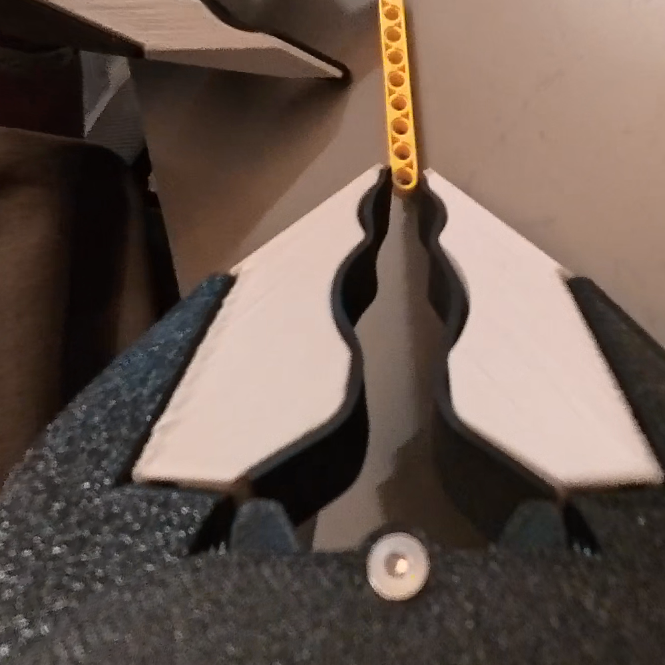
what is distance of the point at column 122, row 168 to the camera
roughly 0.288 metres
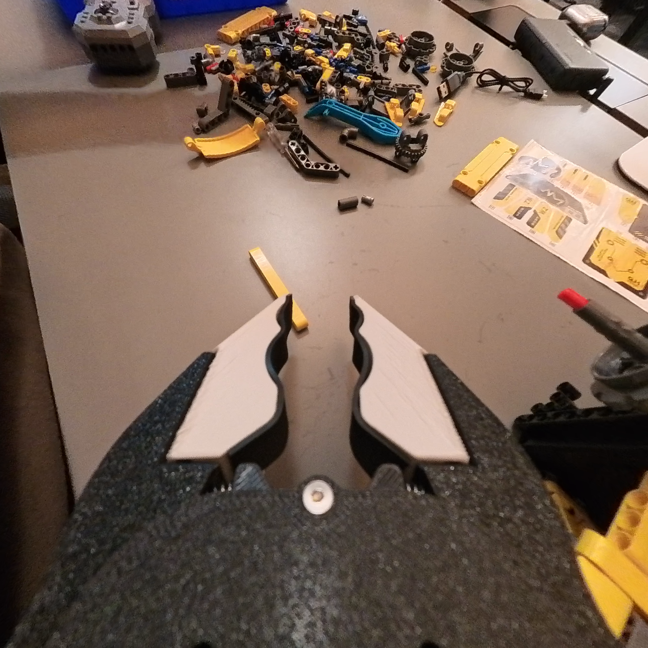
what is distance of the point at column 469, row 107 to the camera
roughly 0.301 metres
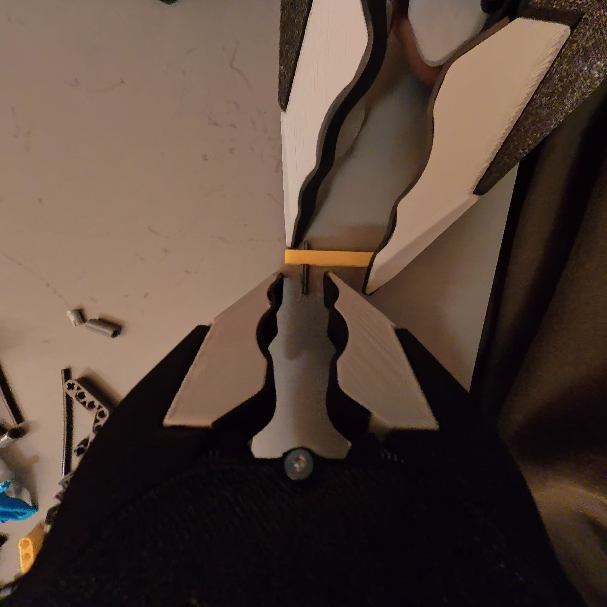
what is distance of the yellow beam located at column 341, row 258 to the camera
roughly 0.149 metres
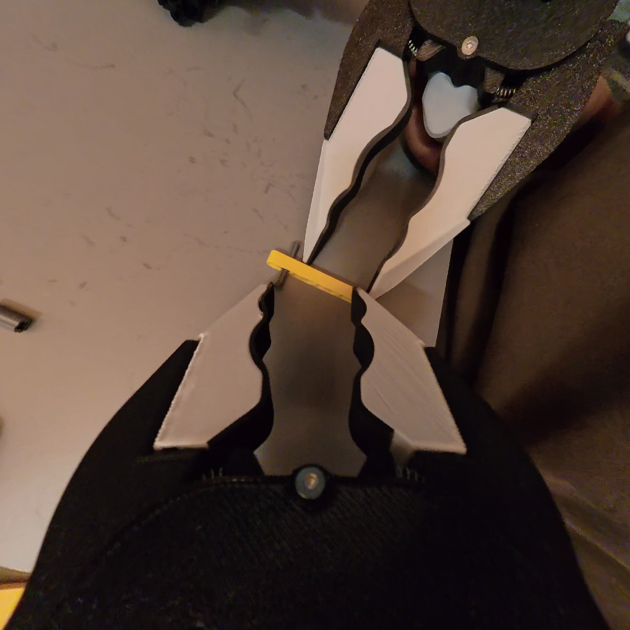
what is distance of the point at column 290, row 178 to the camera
roughly 0.173 metres
